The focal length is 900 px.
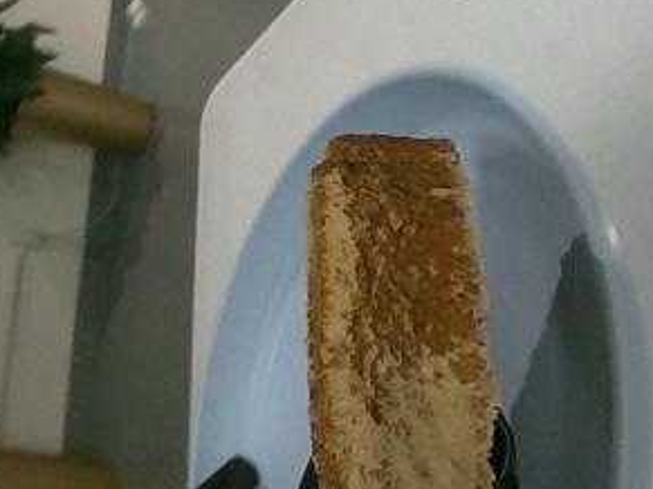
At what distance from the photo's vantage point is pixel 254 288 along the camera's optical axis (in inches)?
12.65

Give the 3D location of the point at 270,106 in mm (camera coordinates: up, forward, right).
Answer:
(142, 912, -58)

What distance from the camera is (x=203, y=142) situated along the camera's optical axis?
1040mm

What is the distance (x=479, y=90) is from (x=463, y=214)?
0.13 m

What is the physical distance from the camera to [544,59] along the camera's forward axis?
1.934 ft

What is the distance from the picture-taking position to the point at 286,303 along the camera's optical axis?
319mm

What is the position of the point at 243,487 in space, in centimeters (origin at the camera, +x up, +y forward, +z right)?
(-8.3, 30.6, -2.9)

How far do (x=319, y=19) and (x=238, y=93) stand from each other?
16.5 cm

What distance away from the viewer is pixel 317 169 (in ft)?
0.31

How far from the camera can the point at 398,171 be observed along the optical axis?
0.09 metres

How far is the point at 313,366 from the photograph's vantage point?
0.09 meters

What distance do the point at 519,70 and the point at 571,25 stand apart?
0.05m

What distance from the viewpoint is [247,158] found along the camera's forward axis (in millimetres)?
933

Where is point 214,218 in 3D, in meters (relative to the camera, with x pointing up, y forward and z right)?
(0.029, 0.976, -0.124)

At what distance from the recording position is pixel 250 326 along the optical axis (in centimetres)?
32.3
